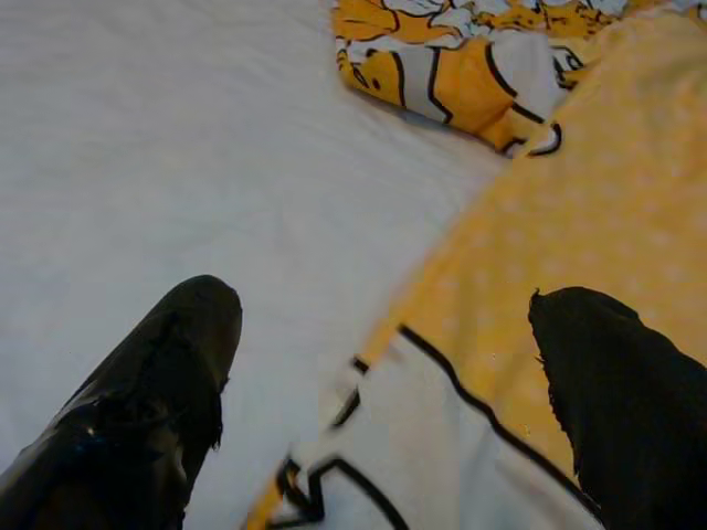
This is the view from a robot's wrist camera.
How much farther from the viewer is point (136,27) than point (593,317)? Measure in m. Number only.
0.488
